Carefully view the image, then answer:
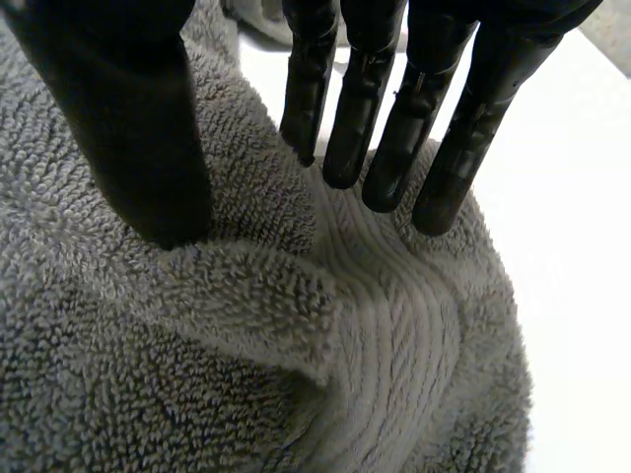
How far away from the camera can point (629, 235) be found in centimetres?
26.1

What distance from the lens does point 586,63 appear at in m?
0.444

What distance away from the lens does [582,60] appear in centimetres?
44.4
